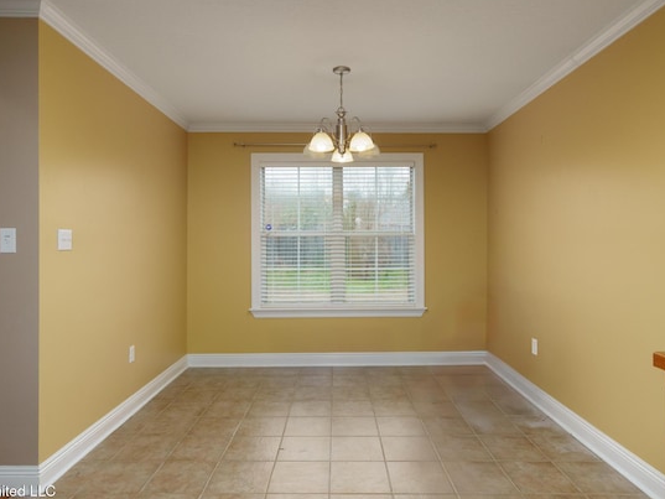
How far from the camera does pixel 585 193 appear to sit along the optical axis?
2.70m

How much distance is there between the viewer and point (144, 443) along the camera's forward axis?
2786 millimetres

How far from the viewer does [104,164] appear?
2907mm

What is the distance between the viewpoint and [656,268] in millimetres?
2107

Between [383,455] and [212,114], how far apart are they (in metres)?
3.44

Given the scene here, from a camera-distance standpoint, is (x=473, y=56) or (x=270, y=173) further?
(x=270, y=173)

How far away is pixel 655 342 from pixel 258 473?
2.29 m

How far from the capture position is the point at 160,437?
2.88 meters

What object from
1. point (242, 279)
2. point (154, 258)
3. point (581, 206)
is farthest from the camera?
point (242, 279)

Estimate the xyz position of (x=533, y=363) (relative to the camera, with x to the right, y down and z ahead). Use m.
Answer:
(1.68, 0.95, 3.41)

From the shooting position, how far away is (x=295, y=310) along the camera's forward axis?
4491 mm

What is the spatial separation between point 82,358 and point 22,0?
2.03 metres

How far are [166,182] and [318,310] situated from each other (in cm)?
200

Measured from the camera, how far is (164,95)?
3677 mm

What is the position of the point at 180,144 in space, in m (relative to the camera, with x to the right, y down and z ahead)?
(-1.56, -1.08, 4.30)

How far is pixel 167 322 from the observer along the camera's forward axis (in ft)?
13.2

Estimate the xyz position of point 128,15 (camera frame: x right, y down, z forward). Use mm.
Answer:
(-1151, -1321, 2369)

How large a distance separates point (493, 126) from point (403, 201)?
1.21 metres

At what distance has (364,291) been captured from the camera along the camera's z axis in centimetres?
455

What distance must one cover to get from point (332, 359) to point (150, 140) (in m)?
2.80

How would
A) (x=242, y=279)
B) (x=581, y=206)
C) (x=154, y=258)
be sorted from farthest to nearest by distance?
(x=242, y=279) > (x=154, y=258) > (x=581, y=206)

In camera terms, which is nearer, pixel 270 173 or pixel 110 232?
pixel 110 232

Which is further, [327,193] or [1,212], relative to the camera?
[327,193]
